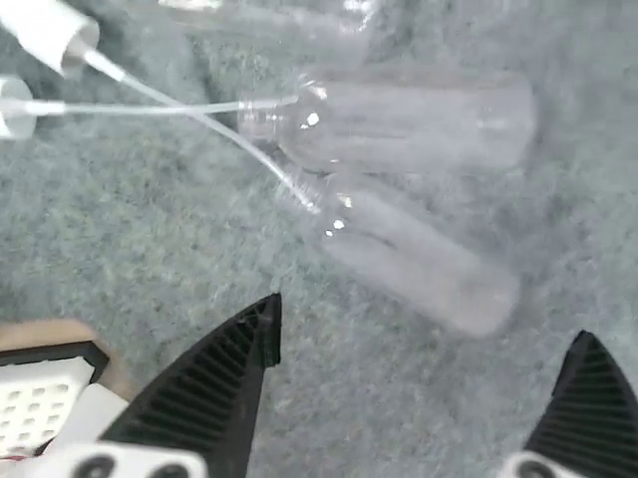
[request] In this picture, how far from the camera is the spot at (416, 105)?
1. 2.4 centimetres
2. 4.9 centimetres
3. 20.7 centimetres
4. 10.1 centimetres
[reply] 3
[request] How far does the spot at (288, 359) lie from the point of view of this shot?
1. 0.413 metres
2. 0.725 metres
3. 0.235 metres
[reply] 3
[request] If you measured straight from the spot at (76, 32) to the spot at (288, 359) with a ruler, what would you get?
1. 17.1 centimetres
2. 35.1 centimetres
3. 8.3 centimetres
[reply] 1
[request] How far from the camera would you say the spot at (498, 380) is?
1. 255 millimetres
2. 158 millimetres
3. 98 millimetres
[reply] 1
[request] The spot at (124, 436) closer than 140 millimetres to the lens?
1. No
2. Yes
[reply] 2
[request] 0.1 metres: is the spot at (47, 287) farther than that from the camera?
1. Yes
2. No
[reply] 1
